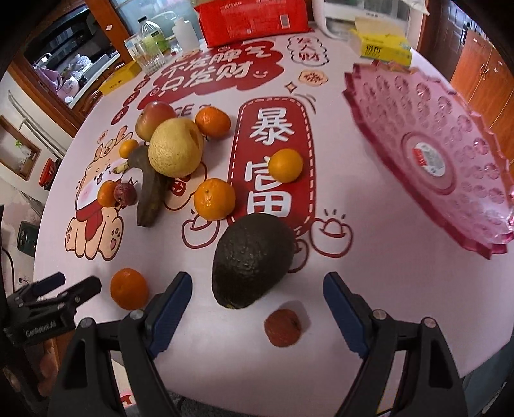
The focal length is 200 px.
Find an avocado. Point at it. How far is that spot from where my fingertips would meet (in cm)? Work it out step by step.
Where the fingertips would meet: at (259, 274), depth ≈ 12.9 cm
Avocado: at (254, 252), depth ≈ 12.9 cm
Ahead = object depth − fingertip depth = 12.9 − 12.9 = 0.0 cm
Right of the fingertips ≈ -0.3 cm
Down from the fingertips ≈ -1.5 cm
Total distance = √(ahead² + right² + down²) = √(0.0² + (-0.3)² + (-1.5)²) = 1.5 cm
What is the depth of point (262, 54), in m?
0.313
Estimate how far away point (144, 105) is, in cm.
32.2
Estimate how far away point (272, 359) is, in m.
0.145
